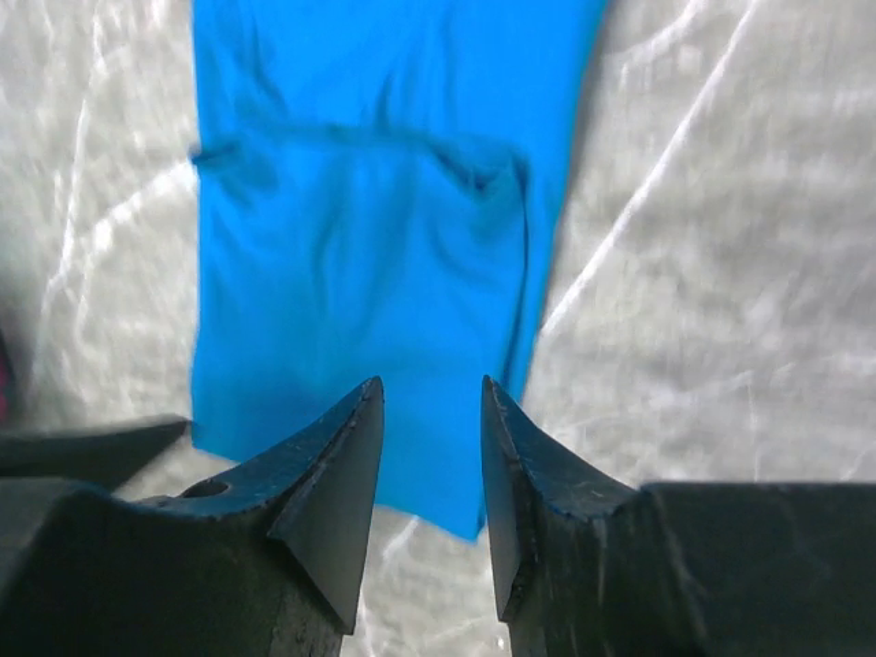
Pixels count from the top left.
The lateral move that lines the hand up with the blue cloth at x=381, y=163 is 2.7 cm to the left.
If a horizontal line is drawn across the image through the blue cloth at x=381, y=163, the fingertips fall below it.
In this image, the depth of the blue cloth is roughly 24.9 cm.
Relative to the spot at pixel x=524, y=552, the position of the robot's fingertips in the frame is higher.
